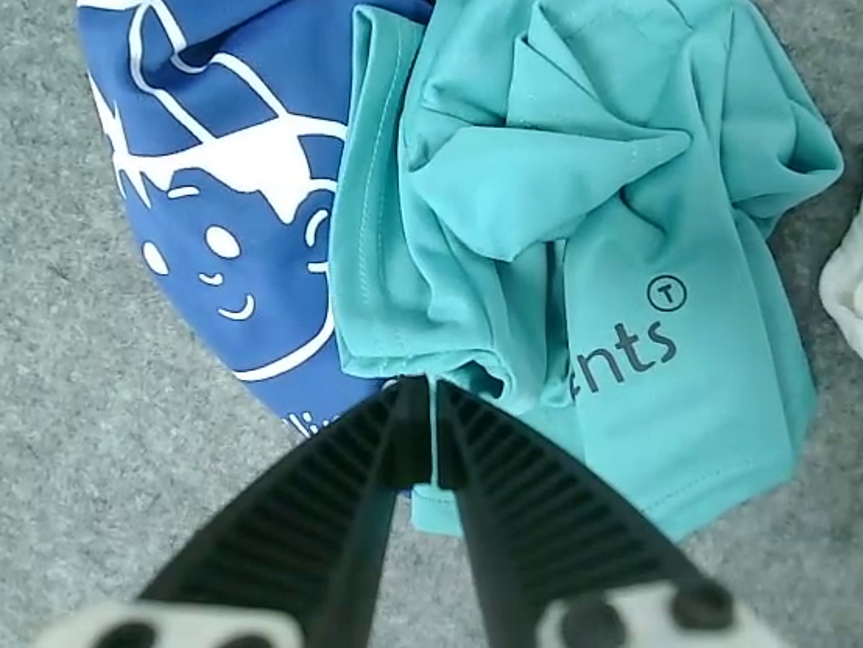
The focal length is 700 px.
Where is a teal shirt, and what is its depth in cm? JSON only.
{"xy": [575, 161], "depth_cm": 19.4}
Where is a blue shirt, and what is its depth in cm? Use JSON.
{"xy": [215, 5], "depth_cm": 19.1}
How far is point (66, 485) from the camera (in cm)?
27.5
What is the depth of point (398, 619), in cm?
26.7
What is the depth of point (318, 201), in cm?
20.8
